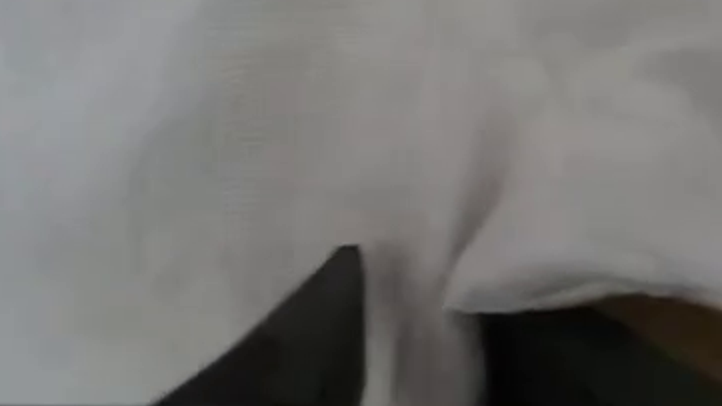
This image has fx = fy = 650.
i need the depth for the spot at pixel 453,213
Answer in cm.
11.0
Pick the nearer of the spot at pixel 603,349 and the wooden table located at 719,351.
spot at pixel 603,349
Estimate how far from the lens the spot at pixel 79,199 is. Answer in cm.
13.6
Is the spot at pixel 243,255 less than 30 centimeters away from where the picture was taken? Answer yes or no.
yes
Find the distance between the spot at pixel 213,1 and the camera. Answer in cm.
12.3
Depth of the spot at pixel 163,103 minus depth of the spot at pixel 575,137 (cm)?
2.4
